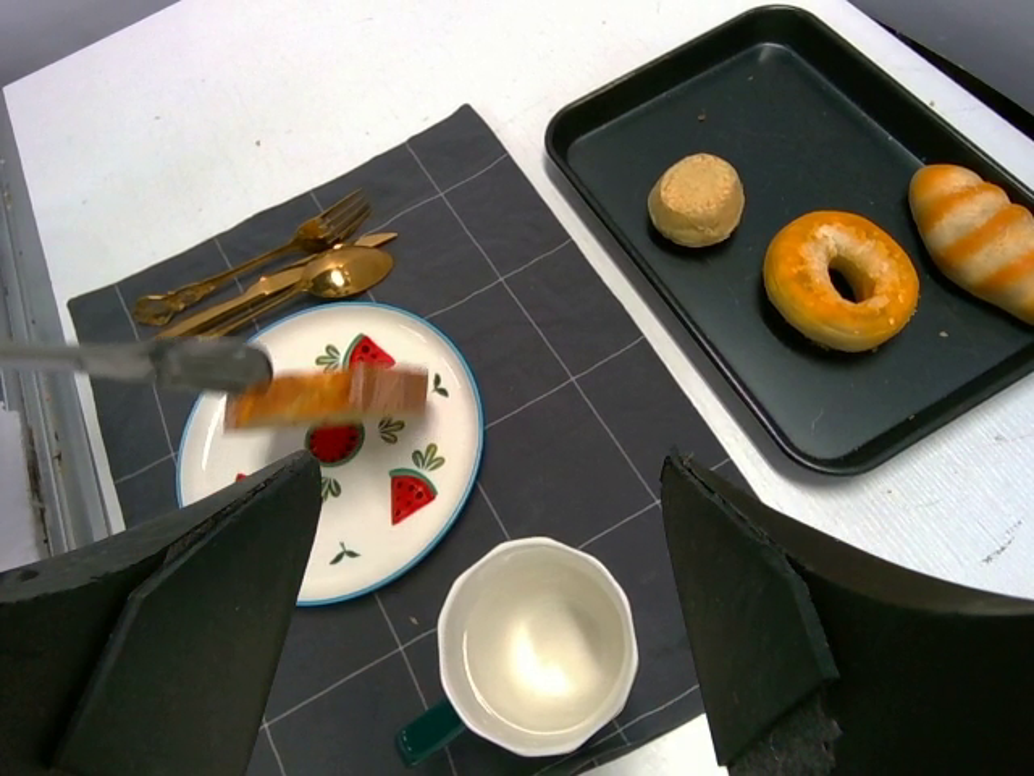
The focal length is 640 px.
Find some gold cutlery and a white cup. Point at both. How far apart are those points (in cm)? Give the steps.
Gold cutlery: pixel (335, 225), depth: about 48.8 cm
White cup: pixel (537, 631), depth: about 29.0 cm
Difference across the image: about 28.3 cm
Depth difference = 48.8 - 29.0 = 19.8 cm
Total distance = sqrt(difference across the image^2 + depth difference^2) = sqrt(28.3^2 + 19.8^2) = 34.5 cm
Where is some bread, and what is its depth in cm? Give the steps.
Position in the image: (978, 235)
Edge pixels: (953, 280), (1006, 196)
Size in the image = sqrt((1006 - 953)^2 + (280 - 196)^2) = 99 px
True size: about 5.9 cm
Depth = focal length * true size / size in the image = 640 * 5.9 / 99 = 38.1 cm
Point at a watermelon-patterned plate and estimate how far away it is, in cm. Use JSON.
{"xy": [399, 476], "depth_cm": 40.7}
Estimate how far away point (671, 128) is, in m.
0.497
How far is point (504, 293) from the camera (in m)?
0.456
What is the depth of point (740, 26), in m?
0.504
